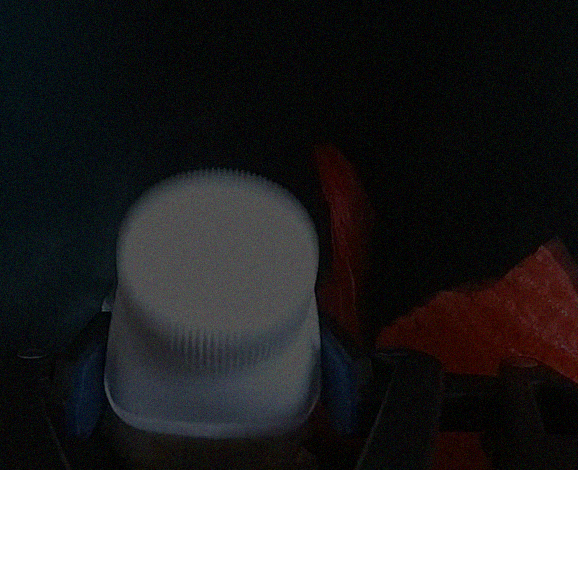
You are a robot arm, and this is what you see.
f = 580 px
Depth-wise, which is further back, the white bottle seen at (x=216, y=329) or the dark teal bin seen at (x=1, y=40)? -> The dark teal bin.
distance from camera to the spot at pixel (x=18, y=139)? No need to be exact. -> The spot at pixel (x=18, y=139) sits about 190 mm away.
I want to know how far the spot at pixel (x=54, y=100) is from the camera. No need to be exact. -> Somewhere near 214 mm.
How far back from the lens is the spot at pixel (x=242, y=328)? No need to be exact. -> Around 97 mm.
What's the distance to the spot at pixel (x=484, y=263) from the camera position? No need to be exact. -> Somewhere near 256 mm.
